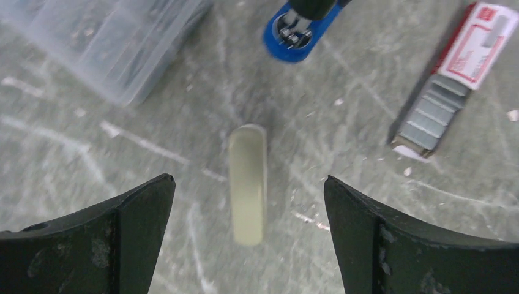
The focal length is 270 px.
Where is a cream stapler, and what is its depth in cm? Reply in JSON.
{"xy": [248, 165], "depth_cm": 21.0}
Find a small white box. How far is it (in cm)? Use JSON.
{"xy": [477, 46], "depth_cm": 22.2}
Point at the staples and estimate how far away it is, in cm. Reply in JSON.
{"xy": [431, 113], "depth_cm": 24.0}
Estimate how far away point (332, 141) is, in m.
0.256
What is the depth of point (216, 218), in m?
0.270
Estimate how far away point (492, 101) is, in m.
0.242
